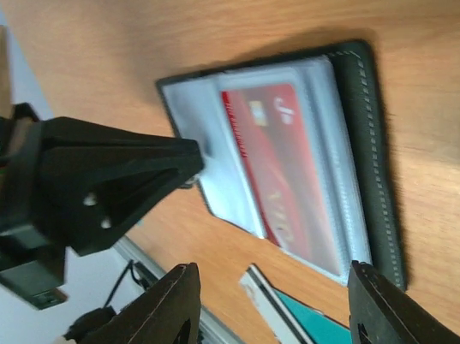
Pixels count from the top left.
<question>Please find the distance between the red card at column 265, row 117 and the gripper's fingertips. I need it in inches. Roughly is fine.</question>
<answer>3 inches</answer>
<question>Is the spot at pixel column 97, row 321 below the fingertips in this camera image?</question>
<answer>yes</answer>
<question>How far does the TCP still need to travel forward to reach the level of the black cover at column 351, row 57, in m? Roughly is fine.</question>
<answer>0.04 meters</answer>
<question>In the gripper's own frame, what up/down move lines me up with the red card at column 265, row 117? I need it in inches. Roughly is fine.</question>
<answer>up: 1 inch</answer>
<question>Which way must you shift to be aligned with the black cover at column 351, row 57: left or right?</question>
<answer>right</answer>
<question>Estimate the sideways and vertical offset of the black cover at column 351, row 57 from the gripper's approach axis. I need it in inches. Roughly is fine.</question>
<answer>right: 1 inch / up: 2 inches</answer>
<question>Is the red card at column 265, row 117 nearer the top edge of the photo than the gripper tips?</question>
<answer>yes</answer>
